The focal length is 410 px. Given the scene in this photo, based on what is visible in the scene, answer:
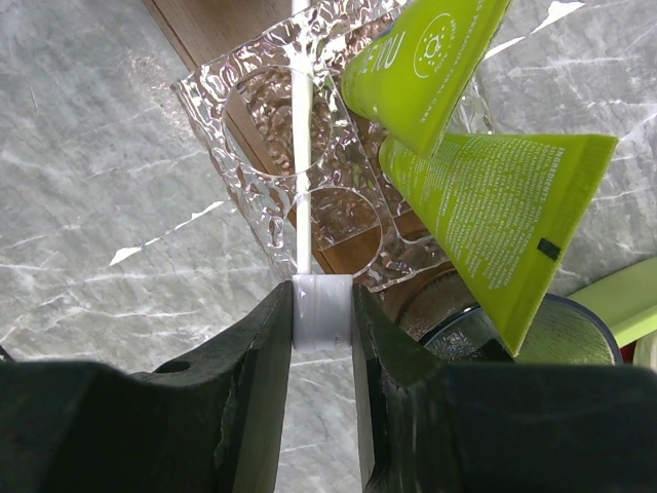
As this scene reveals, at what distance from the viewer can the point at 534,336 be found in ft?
0.555

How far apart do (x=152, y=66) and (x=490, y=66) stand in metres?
0.195

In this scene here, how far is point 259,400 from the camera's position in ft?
0.269

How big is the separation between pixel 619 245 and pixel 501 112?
0.128 m

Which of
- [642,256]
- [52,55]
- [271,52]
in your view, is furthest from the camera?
[642,256]

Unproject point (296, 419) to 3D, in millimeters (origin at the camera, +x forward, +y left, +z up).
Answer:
(308, 30, -134)

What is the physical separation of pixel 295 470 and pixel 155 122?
0.279 m

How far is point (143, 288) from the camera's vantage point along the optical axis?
26.9 centimetres

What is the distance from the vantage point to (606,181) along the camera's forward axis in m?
0.259

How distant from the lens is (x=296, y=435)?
0.312 m

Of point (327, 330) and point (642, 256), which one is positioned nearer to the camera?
point (327, 330)

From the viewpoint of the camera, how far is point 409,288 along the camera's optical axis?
181 mm

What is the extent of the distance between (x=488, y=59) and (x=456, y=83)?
191 mm

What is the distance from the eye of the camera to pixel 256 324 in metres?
0.103

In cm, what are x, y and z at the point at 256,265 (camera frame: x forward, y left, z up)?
(26.7, 5.3, -1.4)

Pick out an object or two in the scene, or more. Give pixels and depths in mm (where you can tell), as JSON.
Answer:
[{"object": "toothbrush", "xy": [301, 154], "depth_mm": 145}, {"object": "clear holder", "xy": [231, 113]}, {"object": "toothpaste", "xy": [482, 205], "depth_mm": 104}]

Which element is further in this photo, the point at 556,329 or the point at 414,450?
the point at 556,329

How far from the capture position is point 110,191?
24.9 cm
